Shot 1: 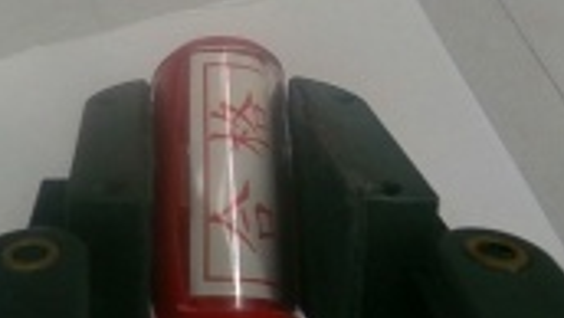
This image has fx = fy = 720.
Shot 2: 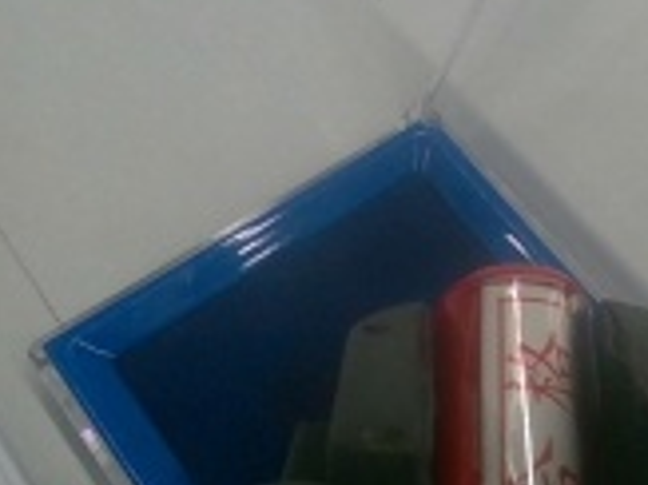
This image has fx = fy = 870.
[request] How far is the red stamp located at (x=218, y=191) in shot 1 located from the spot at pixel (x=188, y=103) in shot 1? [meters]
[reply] That's roughly 0.014 meters.
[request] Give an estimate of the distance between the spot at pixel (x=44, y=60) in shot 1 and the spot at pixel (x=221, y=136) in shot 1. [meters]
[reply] Around 0.073 meters, point to point.
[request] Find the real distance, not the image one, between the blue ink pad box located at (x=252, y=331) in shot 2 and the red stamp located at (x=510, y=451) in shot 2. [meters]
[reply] Roughly 0.072 meters.
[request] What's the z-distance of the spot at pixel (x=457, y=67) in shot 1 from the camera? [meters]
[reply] Roughly 0.169 meters from the viewpoint.
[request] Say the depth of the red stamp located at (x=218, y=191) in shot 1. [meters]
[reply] Somewhere near 0.091 meters.
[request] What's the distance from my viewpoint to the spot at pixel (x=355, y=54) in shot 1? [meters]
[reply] I'd estimate 0.164 meters.
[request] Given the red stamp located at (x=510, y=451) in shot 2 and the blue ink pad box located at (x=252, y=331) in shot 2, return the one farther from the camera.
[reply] The blue ink pad box is farther.
